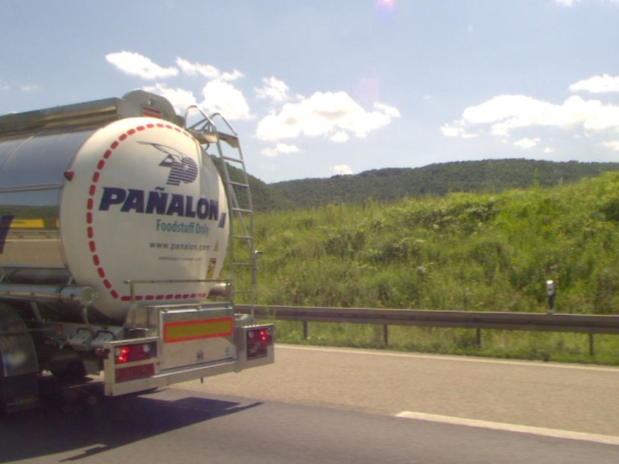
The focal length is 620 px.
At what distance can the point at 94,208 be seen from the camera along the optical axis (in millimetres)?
5769

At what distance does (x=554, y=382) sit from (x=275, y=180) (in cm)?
472

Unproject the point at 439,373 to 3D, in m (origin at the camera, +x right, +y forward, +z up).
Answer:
(1.99, 9.29, -2.07)

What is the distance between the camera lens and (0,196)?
260 inches

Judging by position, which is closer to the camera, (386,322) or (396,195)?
(386,322)

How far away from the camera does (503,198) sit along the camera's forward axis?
61.1 feet

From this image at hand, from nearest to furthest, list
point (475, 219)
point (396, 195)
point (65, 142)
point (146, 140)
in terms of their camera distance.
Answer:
point (146, 140), point (65, 142), point (475, 219), point (396, 195)

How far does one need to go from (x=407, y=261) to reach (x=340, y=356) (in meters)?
6.58

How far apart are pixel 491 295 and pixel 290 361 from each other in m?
9.11

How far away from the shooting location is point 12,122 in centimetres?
764

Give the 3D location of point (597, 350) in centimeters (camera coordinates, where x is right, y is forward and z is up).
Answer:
(506, 1069, -200)

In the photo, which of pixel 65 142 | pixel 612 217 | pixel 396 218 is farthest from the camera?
pixel 396 218

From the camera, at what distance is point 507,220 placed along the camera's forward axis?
57.3 ft

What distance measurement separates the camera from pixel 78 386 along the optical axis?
27.5ft

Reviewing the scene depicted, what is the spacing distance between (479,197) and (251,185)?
13207 millimetres

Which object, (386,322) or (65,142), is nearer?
(65,142)

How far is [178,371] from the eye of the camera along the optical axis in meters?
5.66

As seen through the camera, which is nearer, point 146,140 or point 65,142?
point 146,140

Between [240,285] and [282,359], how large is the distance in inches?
36.7

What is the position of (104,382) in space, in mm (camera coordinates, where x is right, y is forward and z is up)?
(-2852, 8637, -2029)

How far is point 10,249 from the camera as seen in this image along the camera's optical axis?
6509 millimetres

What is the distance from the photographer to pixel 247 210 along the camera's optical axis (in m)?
6.94

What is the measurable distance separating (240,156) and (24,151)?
7.52ft
